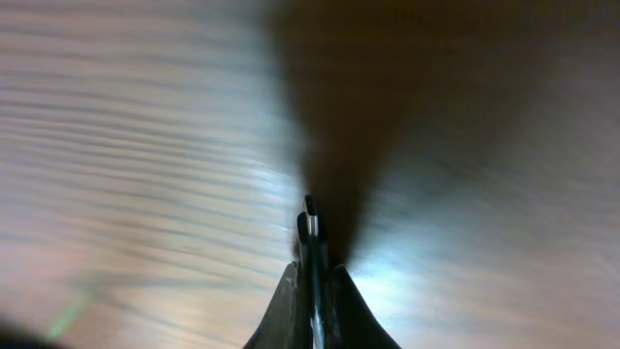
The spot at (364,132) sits 60 mm from the camera.
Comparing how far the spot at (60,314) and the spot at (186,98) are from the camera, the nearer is the spot at (186,98).
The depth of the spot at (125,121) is 70 mm.
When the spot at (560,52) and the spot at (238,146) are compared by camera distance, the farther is the spot at (238,146).
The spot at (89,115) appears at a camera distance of 71 mm.
